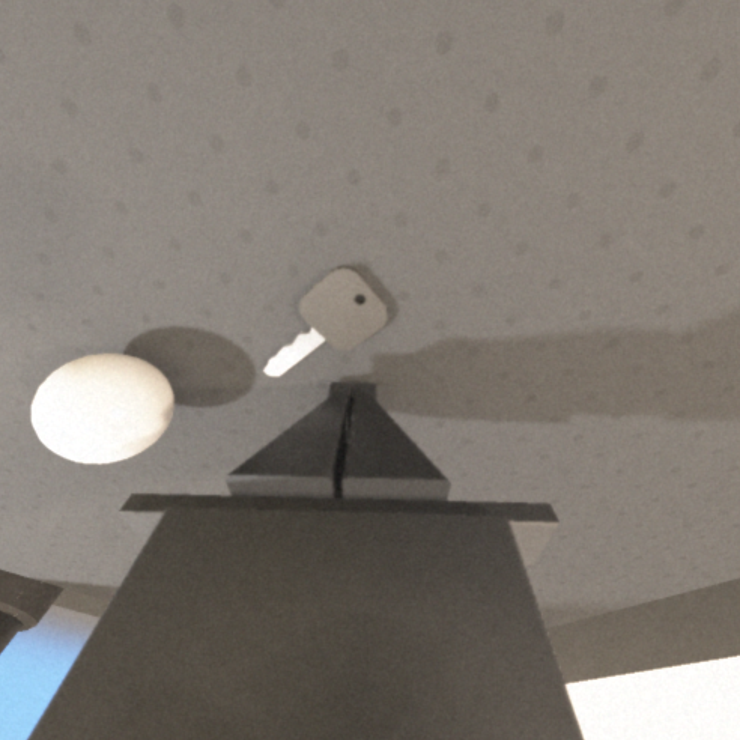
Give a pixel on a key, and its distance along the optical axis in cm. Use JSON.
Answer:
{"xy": [334, 316], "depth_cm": 11.1}

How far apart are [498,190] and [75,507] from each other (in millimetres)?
293

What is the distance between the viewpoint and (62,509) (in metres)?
0.210

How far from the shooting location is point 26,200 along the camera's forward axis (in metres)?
0.099

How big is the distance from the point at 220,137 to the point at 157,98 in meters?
0.017

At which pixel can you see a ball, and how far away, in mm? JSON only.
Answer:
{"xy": [103, 408], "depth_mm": 104}

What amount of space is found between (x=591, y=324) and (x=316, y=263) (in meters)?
0.099

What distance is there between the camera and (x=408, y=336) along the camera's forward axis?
0.117 metres

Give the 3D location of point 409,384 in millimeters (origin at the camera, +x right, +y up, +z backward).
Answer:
(18, -5, -131)

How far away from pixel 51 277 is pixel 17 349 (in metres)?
0.047

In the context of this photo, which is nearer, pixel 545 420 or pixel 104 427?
pixel 104 427

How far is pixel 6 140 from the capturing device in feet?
0.294

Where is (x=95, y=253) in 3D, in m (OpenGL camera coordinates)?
(-0.094, 0.041, -0.107)

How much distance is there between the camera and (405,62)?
74mm

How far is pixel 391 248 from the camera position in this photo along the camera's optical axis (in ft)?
0.326

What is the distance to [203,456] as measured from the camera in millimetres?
168

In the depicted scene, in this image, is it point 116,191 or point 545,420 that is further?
point 545,420

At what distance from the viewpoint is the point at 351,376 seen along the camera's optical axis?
0.428ft
